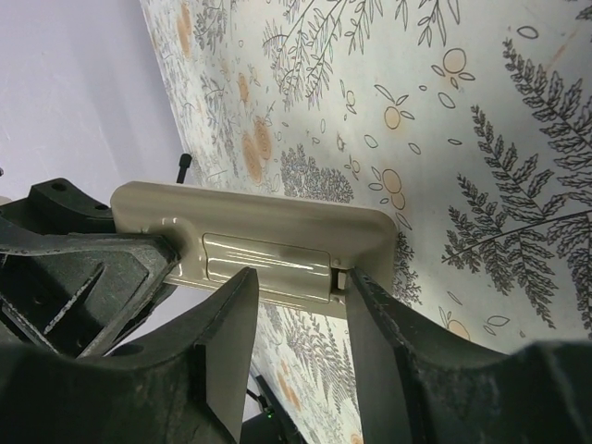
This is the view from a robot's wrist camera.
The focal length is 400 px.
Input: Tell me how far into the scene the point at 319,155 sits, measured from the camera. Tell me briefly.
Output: The z-distance from the camera to the point at 319,155 is 20 cm.
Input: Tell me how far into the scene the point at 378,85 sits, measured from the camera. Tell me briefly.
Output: The z-distance from the camera to the point at 378,85 is 14 cm.
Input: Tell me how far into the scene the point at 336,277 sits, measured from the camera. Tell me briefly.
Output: The z-distance from the camera to the point at 336,277 is 16 cm.
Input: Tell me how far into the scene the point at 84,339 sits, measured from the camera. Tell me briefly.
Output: The z-distance from the camera to the point at 84,339 is 19 cm.
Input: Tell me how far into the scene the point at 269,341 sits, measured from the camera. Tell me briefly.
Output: The z-distance from the camera to the point at 269,341 is 48 cm.
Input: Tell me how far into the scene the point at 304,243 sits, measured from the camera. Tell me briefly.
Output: The z-distance from the camera to the point at 304,243 is 16 cm.
